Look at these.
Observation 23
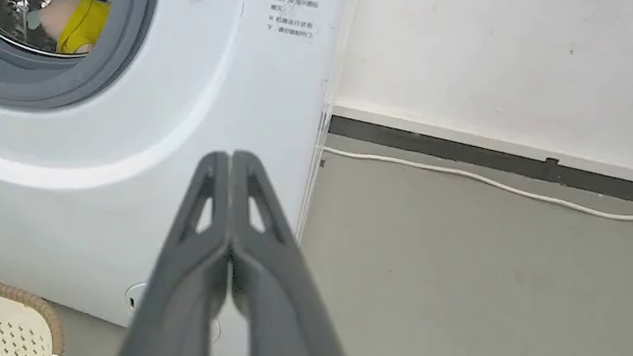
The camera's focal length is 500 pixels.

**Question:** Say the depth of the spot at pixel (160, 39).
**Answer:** 0.359 metres.

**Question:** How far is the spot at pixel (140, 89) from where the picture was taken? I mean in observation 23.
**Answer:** 0.391 metres.

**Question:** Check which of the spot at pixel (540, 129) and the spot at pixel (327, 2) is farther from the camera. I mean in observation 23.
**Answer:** The spot at pixel (540, 129).

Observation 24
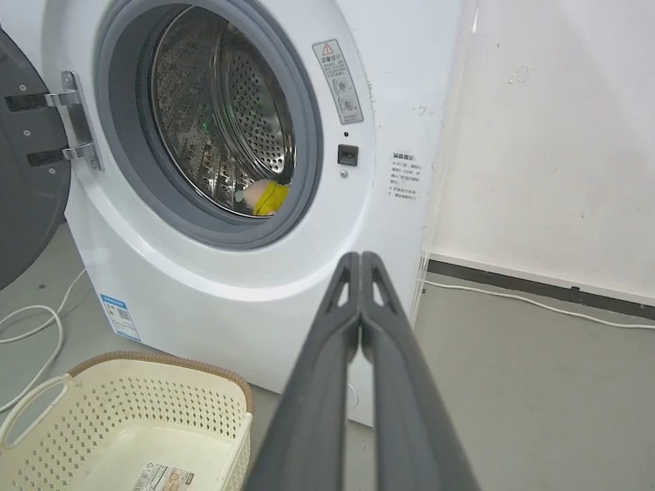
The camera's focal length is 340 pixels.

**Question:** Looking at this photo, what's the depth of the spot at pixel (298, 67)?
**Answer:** 0.349 metres.

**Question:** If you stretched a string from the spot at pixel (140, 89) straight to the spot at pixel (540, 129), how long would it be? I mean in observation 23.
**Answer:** 0.746 metres.

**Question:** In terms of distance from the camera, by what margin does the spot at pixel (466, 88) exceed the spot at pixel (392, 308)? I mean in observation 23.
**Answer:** 0.167 metres.

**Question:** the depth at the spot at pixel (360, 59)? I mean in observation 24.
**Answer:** 0.302 metres.

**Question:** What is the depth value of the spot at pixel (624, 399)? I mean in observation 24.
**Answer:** 0.616 metres.

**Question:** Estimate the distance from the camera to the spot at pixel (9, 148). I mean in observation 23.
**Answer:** 0.460 metres.

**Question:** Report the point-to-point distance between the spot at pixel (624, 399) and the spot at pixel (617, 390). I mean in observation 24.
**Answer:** 0.023 metres.

